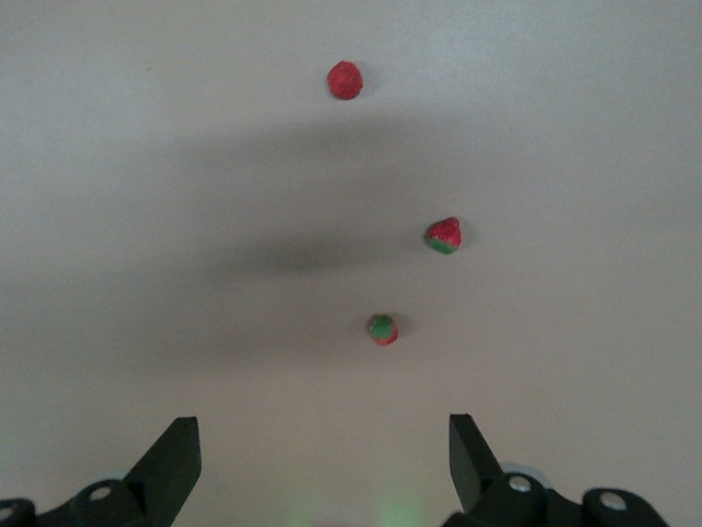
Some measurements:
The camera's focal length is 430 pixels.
<question>Locate any strawberries with one point. If it isn't there, say "NOT_FOUND".</question>
<answer><382, 328></answer>
<question>how far is it pixel <483, 199> to pixel <351, 219>
Tell me briefly.</question>
<answer>Roughly 0.137 m in a straight line.</answer>
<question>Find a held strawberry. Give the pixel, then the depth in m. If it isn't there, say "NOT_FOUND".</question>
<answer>NOT_FOUND</answer>
<question>Please tell me the depth of pixel <395, 194> as seen from the camera. Tell me briefly.</question>
<answer>Somewhere near 0.439 m.</answer>
